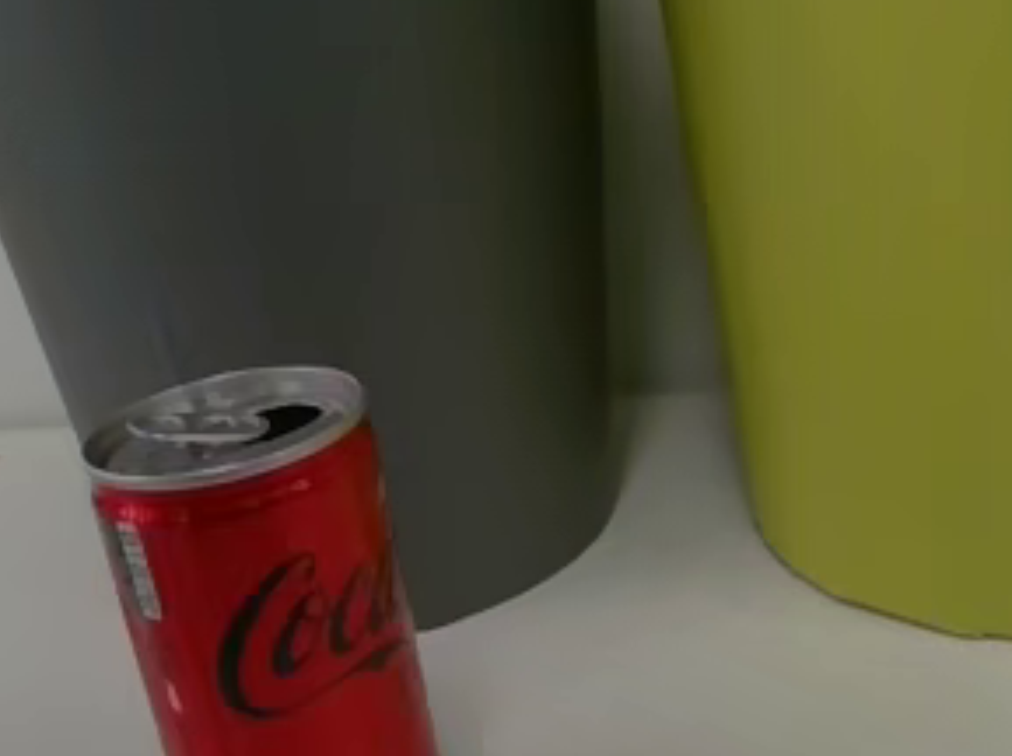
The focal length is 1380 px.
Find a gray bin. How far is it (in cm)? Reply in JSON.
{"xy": [271, 78], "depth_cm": 31.2}
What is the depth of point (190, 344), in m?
0.34
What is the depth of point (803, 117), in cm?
29.7
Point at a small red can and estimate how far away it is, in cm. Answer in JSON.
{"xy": [271, 666], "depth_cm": 23.6}
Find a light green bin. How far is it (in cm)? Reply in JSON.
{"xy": [989, 43], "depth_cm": 26.6}
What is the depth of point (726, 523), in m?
0.41
